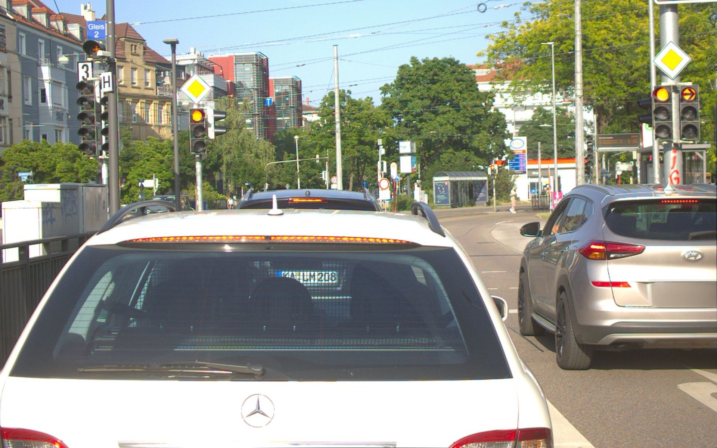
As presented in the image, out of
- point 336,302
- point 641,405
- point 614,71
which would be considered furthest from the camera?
point 614,71

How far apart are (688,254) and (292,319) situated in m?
7.13

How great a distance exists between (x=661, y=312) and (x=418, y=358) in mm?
6797

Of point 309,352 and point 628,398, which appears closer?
point 309,352

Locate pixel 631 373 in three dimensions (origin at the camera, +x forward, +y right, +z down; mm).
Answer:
(11216, 2413, 1339)

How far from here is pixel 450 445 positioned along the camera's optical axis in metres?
3.30

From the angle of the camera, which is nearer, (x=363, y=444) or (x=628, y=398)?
(x=363, y=444)

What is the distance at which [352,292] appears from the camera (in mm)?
3480

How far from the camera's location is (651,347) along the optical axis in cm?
1060

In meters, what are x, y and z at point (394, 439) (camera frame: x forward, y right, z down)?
(3.30, 0.10, 0.57)

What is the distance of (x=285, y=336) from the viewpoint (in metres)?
3.38

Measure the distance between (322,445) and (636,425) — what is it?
587 centimetres

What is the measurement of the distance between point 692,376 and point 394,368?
7790 millimetres

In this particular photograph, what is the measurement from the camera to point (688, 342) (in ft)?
34.0

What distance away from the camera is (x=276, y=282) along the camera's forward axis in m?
3.60

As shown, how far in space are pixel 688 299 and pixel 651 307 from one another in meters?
0.33

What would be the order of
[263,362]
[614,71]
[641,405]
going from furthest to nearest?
[614,71] > [641,405] > [263,362]

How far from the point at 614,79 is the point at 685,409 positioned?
60.6 meters

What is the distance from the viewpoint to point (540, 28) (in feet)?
227

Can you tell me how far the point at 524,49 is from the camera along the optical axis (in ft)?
235

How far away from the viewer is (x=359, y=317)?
348cm

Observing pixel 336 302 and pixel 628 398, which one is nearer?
pixel 336 302

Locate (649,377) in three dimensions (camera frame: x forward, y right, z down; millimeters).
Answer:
(11014, 2522, 1353)
